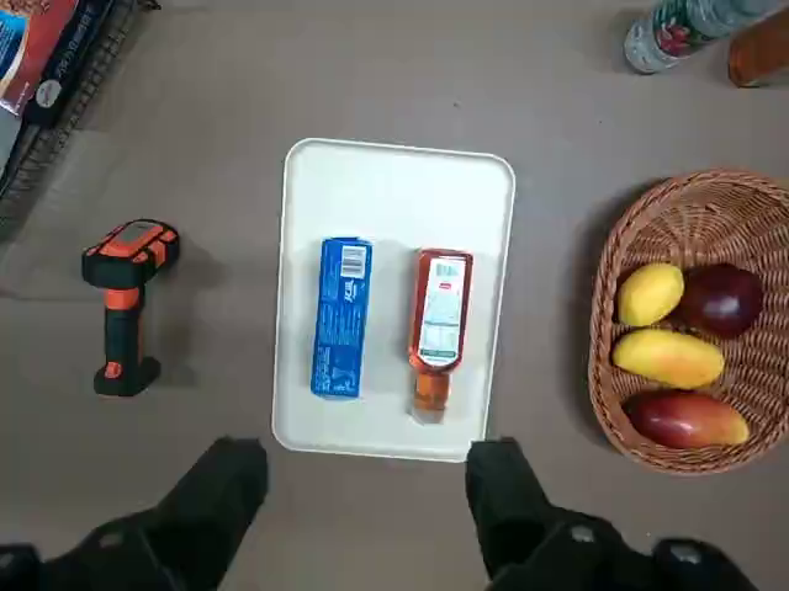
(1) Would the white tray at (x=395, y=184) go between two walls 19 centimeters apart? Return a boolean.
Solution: false
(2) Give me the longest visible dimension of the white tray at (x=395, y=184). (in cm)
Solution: approx. 38 centimeters
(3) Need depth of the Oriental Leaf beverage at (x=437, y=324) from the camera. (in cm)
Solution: approx. 52 centimeters
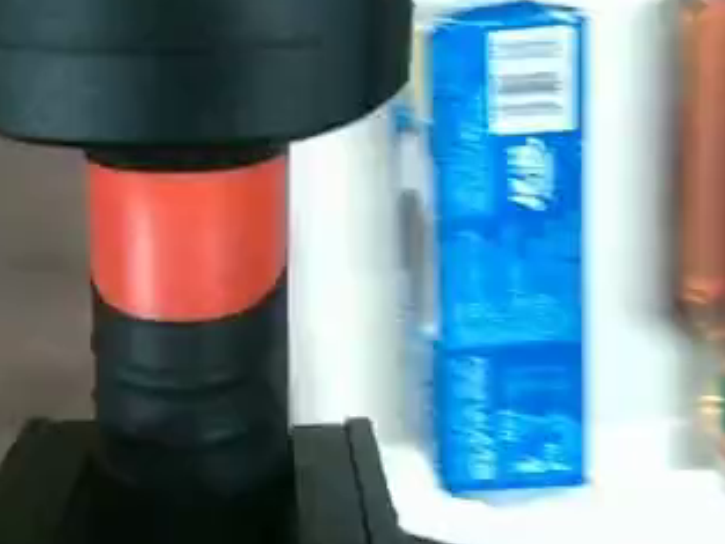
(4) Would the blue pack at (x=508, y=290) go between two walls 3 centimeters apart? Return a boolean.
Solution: false
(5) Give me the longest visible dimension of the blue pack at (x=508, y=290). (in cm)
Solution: approx. 18 centimeters
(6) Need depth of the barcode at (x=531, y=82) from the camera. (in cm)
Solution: approx. 29 centimeters
